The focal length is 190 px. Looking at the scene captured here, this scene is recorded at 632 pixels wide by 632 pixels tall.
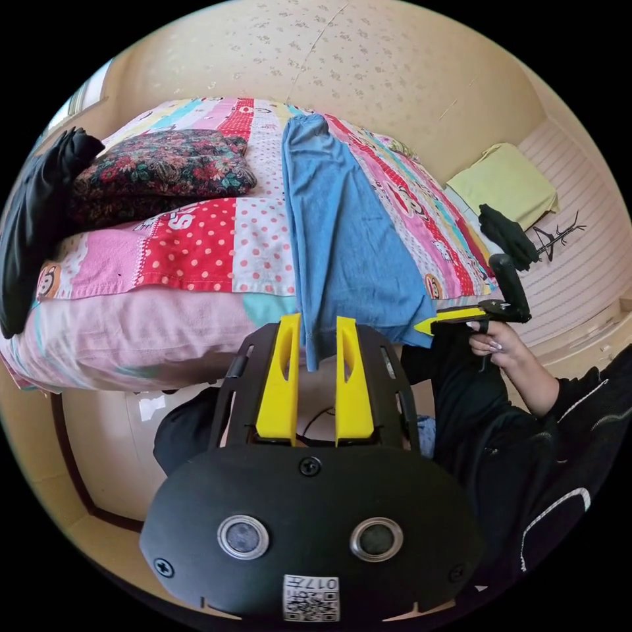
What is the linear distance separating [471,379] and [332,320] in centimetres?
40.9

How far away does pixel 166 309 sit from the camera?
13.9 cm

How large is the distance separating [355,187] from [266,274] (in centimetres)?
31.1

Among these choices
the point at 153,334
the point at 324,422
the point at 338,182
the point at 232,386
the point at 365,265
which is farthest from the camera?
the point at 324,422

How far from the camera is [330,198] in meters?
0.281

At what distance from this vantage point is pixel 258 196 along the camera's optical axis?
0.771 feet

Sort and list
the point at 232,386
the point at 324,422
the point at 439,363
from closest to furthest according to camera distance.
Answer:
the point at 232,386, the point at 439,363, the point at 324,422

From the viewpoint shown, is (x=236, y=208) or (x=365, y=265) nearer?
(x=236, y=208)

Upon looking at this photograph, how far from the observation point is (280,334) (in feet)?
0.342

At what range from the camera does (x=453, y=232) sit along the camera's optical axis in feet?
1.960

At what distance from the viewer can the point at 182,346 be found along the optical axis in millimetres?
153

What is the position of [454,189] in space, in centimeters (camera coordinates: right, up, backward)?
(153.0, 148.5, -140.0)

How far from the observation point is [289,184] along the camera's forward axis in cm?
25.6

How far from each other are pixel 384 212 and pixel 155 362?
0.453 metres

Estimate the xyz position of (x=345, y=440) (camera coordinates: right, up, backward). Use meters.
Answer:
(0.011, -0.043, -0.060)

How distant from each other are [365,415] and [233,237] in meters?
0.209

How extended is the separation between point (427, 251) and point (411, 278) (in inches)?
6.43

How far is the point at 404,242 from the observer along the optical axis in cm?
34.4

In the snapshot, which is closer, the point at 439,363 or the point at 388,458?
the point at 388,458

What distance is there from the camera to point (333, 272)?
0.225 m

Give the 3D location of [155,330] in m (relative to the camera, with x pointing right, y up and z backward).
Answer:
(-0.154, -0.008, -0.136)

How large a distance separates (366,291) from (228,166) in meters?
0.270

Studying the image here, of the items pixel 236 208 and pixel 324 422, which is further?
pixel 324 422
